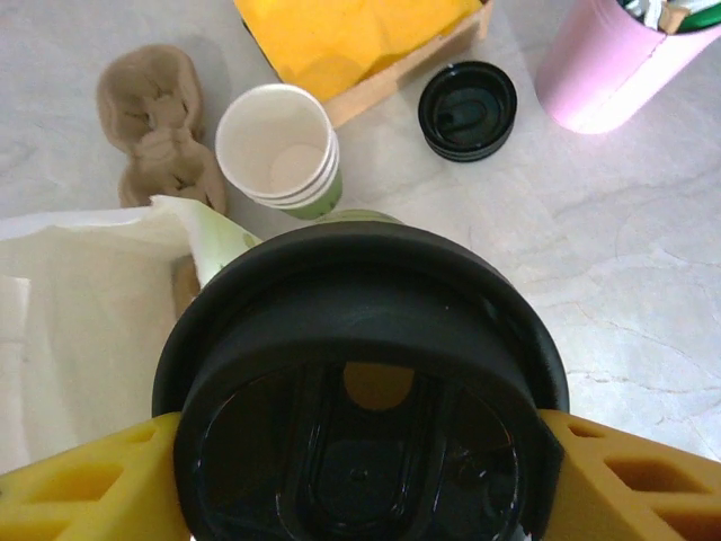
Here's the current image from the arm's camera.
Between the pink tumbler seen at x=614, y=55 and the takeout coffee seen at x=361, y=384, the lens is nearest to the takeout coffee.
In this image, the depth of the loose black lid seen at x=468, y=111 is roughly 43 cm.
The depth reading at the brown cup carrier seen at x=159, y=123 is 48 cm.
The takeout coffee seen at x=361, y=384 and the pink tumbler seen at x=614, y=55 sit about 36 cm from each other.
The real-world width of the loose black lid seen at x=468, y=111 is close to 9 cm.
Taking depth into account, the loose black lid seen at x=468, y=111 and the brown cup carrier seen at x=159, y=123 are 33 cm apart.
